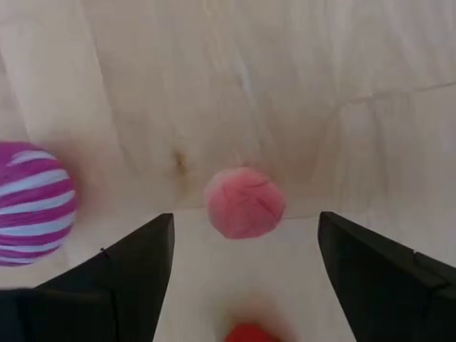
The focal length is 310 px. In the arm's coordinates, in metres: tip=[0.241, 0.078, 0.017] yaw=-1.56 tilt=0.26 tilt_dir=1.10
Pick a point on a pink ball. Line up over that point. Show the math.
Pink ball: pixel (242, 202)
Where the gripper would land: (247, 220)
Error right in the picture ≈ -0.002 m
Error up in the picture ≈ 0.006 m
Picture right, in the arm's axes = (cos(yaw), sin(yaw)) = (cos(-1.56), sin(-1.56)) = (0.011, -1.000)
Picture up, in the arm's axes = (-sin(yaw), cos(yaw)) = (1.000, 0.011)
Move = error right × picture right + error up × picture up = -0.002 × (0.011, -1.000) + 0.006 × (1.000, 0.011) = (0.006, 0.002) m
New position = tip + move = (0.241, 0.078) + (0.006, 0.002) = (0.247, 0.080) m
Length of the move = √(0.006² + 0.002²) = 0.006 m
Already lined up (within 0.02 m)? 0.006 < 0.02, so yes
